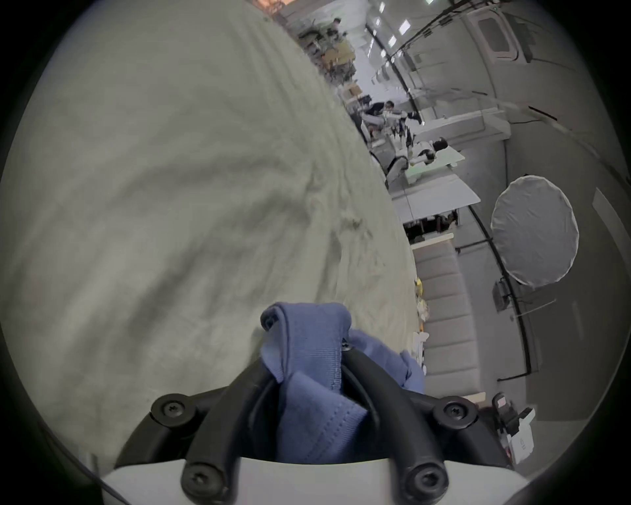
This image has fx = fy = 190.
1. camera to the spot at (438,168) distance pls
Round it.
~136 inches
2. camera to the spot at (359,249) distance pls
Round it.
~15 inches
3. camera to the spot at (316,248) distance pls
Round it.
~9 inches
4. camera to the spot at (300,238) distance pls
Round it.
~8 inches
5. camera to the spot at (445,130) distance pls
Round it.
~160 inches
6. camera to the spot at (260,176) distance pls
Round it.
~7 inches
